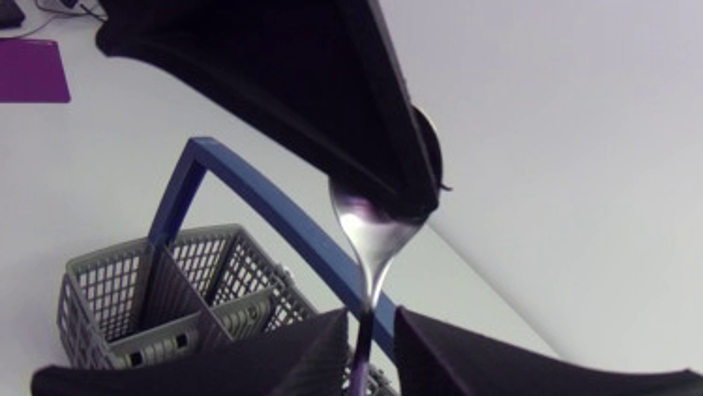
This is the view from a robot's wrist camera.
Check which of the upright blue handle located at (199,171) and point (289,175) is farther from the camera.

point (289,175)

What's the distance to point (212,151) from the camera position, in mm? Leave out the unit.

222

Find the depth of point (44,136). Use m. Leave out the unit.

0.446

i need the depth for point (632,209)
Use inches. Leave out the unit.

22.6

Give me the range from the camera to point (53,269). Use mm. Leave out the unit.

324

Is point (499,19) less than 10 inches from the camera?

No

